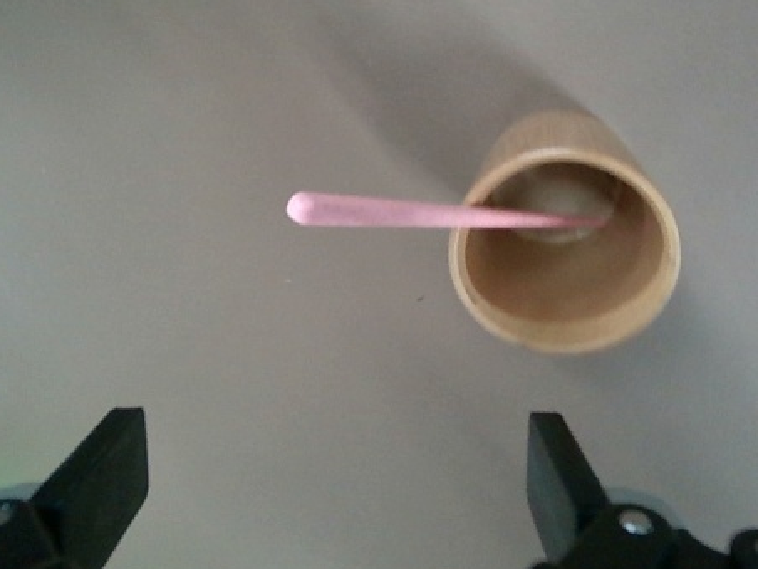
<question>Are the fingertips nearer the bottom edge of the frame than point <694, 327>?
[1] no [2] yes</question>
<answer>[2]</answer>
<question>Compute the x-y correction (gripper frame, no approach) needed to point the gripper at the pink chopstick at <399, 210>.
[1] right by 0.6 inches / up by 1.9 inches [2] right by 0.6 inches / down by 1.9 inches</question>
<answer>[1]</answer>
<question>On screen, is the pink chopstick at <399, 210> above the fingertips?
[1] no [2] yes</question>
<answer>[2]</answer>
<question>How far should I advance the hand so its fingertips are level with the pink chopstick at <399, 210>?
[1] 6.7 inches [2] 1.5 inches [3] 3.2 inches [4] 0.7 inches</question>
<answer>[2]</answer>
